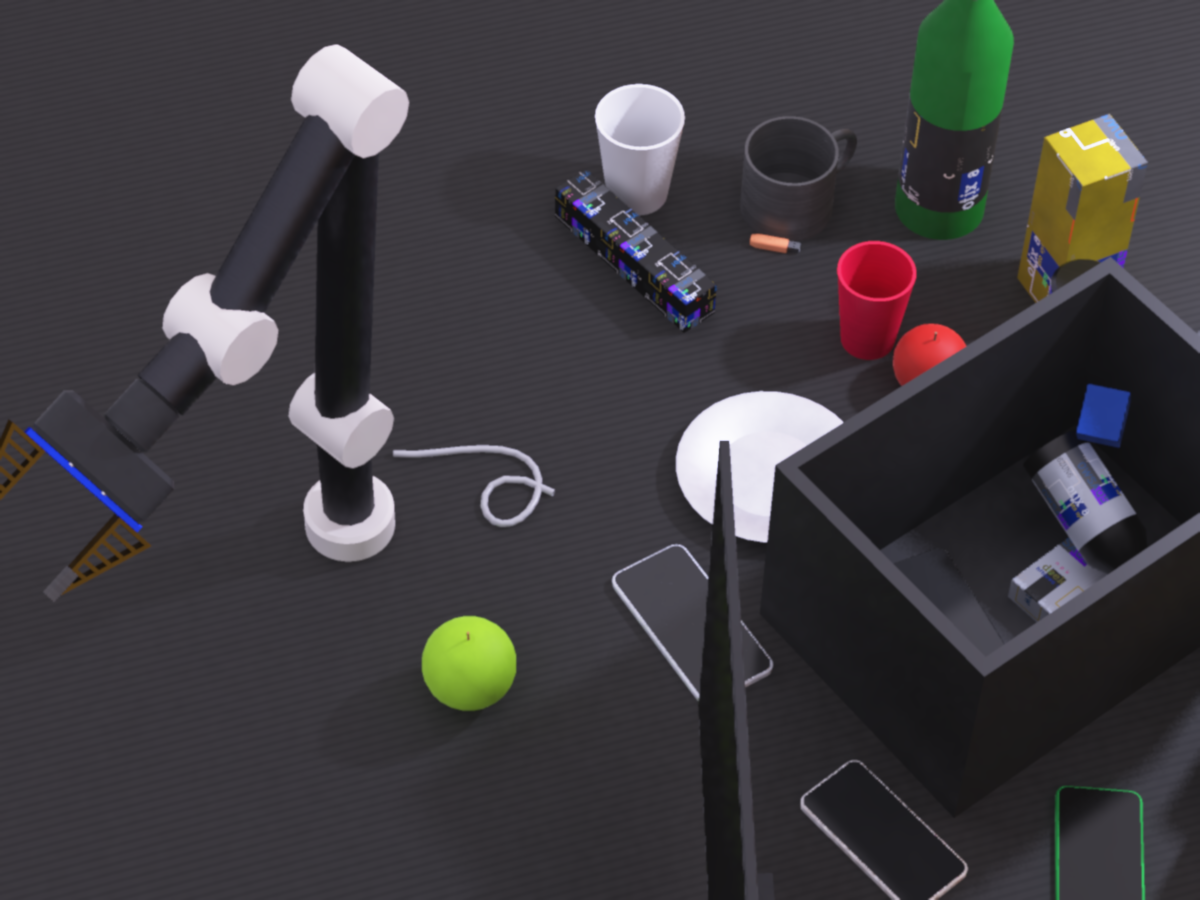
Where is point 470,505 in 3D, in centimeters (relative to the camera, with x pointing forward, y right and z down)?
(277.6, -11.7, 5.0)

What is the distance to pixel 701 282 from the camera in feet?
9.46

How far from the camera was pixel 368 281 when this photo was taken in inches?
97.87

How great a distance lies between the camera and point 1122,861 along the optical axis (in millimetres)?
2556

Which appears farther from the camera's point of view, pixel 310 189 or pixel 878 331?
pixel 878 331

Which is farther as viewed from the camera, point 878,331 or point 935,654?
point 878,331

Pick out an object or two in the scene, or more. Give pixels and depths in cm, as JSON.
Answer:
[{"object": "plug", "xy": [774, 243], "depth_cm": 295.8}, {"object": "cup", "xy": [639, 144], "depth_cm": 299.8}]

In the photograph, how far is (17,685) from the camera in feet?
8.70

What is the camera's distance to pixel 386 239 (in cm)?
296.7

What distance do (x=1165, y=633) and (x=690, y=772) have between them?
1.387ft

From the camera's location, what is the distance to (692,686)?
8.706ft

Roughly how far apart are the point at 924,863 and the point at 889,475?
34.0 cm

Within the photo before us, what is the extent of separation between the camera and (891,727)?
2.60m

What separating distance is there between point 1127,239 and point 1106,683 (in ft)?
1.55

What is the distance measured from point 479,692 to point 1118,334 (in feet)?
2.13

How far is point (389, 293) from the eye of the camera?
2.93 m

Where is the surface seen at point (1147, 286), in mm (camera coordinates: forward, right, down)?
(2947, 527, -157)

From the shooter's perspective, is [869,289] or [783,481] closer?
[783,481]
